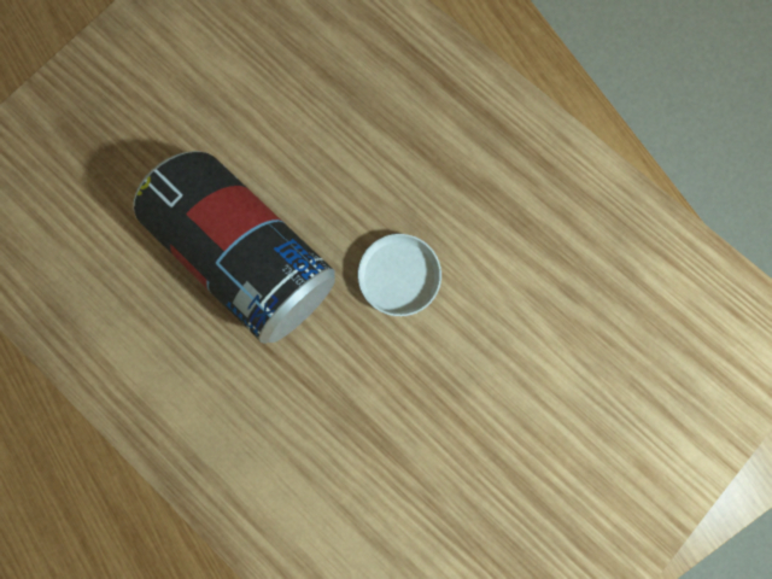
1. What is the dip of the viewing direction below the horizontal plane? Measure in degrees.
83°
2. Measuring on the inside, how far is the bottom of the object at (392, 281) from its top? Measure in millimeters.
10 millimeters
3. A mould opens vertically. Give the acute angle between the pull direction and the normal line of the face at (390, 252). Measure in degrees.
0°
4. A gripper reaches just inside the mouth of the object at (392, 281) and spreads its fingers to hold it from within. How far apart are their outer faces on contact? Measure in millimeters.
57 millimeters
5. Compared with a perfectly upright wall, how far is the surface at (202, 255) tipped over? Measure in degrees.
62°
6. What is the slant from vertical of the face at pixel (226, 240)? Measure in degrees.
88°
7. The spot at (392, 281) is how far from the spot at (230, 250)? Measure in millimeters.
114 millimeters
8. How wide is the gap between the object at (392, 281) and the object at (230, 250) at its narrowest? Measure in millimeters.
18 millimeters
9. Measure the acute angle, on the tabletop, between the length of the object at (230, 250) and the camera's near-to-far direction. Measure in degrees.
46°
